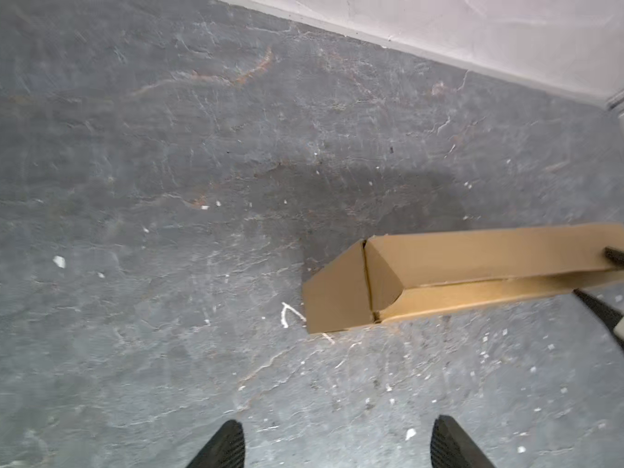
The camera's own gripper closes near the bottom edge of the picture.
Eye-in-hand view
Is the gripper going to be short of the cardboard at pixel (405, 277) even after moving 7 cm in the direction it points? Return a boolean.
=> true
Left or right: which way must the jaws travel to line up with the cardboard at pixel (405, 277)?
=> right
